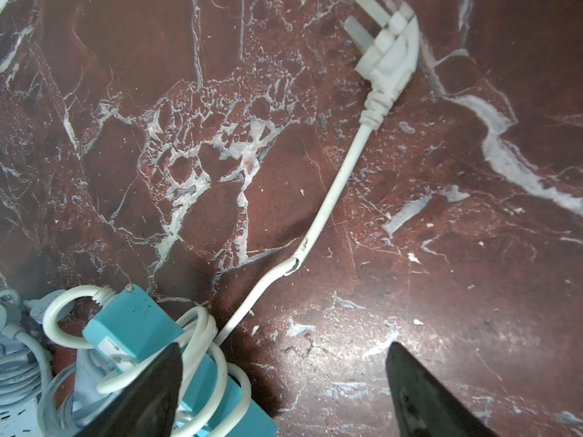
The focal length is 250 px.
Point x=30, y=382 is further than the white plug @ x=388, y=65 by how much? 6.1 in.
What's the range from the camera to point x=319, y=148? 6.7 in.
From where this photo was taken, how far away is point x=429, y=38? 5.6 in.
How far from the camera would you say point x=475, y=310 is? 6.1 in.
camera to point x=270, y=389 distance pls 8.3 in.
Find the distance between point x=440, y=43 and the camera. 5.6 in.
